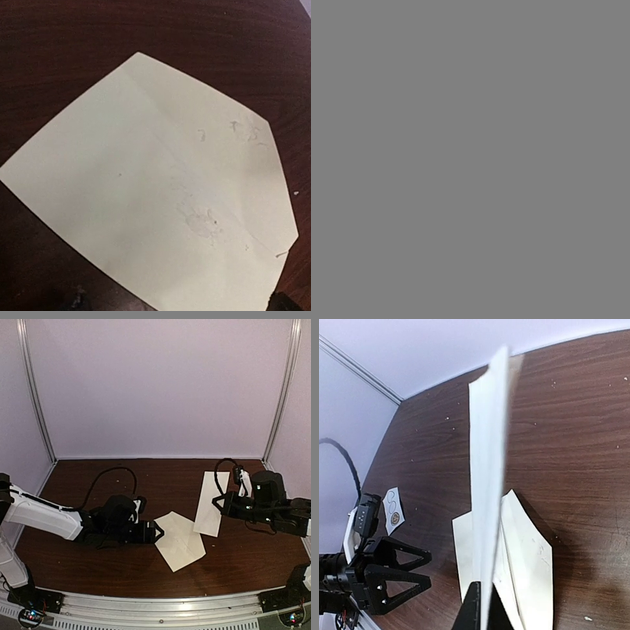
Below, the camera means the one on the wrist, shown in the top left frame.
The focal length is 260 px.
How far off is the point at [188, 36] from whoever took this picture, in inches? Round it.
9 inches
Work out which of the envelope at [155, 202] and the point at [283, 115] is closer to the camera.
The envelope at [155, 202]
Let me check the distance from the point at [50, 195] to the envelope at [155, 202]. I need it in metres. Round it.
0.07 metres
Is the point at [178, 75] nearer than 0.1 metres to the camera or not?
No
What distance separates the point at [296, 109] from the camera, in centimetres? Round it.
29 centimetres
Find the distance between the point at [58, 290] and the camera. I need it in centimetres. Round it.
12 centimetres
